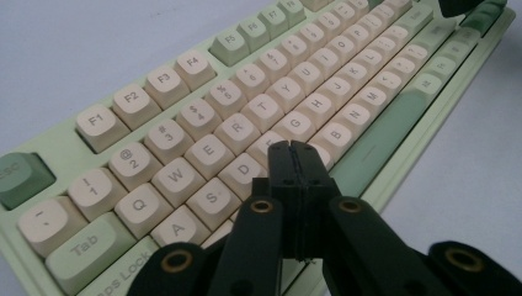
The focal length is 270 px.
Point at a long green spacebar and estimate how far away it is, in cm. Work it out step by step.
Pixel: (356, 169)
Endpoints: (366, 131), (392, 152)
Apparent span = √((392 - 366)² + (152 - 131)²) = 33 px
Physical span ≈ 1.7 cm
Distance = focal length · physical span / apparent span = 270 · 1.7 / 33 = 13.9 cm
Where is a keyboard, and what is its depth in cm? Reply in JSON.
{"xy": [341, 75], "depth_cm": 16.2}
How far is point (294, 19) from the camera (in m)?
0.183
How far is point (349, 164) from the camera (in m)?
0.130
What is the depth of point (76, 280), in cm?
9.7
